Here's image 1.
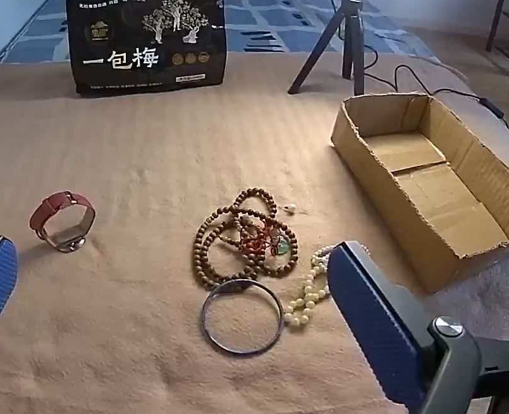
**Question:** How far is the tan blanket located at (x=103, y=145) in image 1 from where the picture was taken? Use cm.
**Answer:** about 46.5 centimetres

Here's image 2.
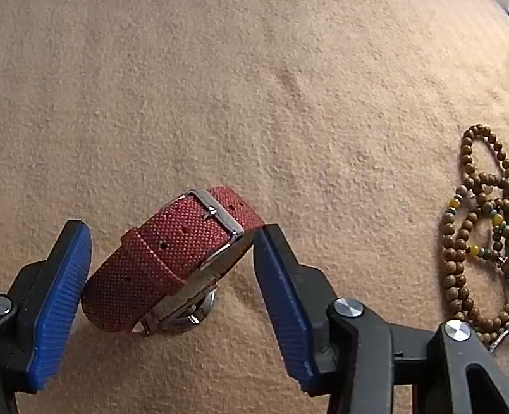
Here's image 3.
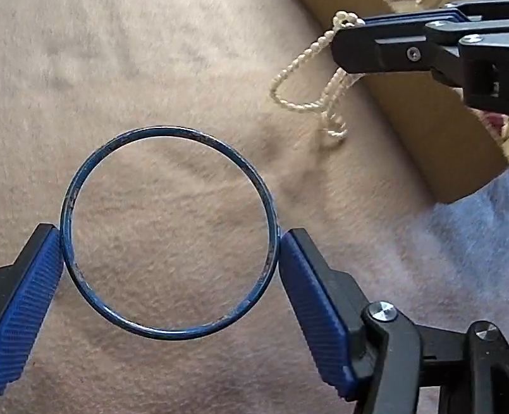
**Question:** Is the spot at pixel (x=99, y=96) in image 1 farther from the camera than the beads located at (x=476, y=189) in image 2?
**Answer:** yes

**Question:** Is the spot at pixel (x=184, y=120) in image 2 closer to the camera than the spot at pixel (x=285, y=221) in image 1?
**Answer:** yes

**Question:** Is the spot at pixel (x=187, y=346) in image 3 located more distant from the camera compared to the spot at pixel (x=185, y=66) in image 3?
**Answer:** no

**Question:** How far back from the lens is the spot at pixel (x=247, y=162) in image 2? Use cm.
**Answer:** about 17.6 centimetres

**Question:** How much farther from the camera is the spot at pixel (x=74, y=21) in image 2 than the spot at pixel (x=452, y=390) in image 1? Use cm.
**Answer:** 11.8 centimetres

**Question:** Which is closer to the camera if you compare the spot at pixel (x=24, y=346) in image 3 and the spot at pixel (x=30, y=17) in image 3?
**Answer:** the spot at pixel (x=24, y=346) in image 3

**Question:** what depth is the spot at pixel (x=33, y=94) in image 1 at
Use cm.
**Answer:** about 52.4 centimetres

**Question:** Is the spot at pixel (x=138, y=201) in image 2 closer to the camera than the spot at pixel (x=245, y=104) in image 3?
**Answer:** yes

